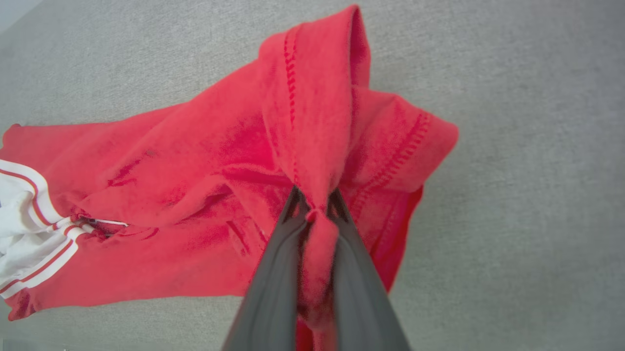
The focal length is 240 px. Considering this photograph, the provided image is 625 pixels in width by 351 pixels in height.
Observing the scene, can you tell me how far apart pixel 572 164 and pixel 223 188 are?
0.207 meters

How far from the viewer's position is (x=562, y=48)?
5.29 inches

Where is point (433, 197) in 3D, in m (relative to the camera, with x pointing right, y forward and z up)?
(0.073, 0.142, -0.015)

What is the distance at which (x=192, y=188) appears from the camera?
16.8cm

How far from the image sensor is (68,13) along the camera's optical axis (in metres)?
0.290

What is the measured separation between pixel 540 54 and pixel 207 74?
229 millimetres

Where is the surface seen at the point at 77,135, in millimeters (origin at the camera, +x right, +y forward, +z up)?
(-222, 219, 35)

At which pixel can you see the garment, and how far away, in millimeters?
[196,161], 166 millimeters

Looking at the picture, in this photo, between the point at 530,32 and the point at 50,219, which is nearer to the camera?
the point at 530,32

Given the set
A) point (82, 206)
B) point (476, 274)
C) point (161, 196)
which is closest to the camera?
point (476, 274)

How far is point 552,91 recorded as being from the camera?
133 mm

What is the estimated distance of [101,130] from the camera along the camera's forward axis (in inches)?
8.06

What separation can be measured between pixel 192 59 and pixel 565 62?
261 millimetres

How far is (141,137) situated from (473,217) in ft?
0.788

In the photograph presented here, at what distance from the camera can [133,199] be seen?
18.7 centimetres

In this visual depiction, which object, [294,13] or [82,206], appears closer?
[294,13]

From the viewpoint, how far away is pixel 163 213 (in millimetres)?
177

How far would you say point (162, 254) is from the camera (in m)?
0.185
